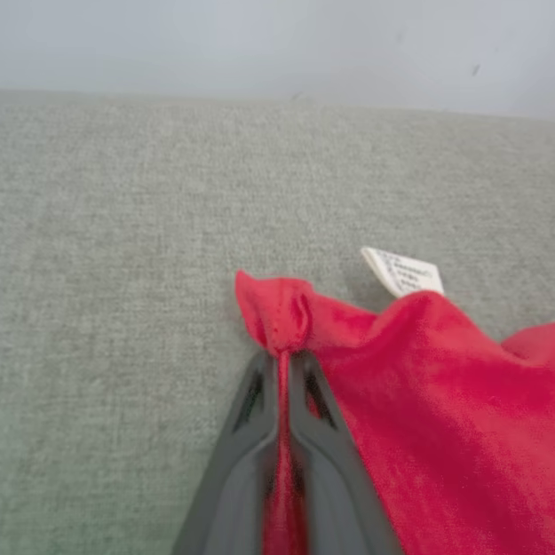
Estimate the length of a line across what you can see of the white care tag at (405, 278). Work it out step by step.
True size ≈ 2.2 cm
Endpoints: (370, 268), (443, 289)
Apparent size = √((443 - 370)² + (289 - 268)²) = 76 px
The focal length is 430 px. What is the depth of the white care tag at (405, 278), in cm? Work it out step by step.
Distance = focal length × true size / apparent size = 430 × 2.2 / 76 = 12.4 cm
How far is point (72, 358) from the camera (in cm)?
9.9
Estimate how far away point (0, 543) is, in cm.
7.8
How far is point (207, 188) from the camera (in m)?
0.138
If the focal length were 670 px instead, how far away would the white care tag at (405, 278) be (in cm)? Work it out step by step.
Distance = focal length × true size / apparent size = 670 × 2.2 / 76 = 19.4 cm
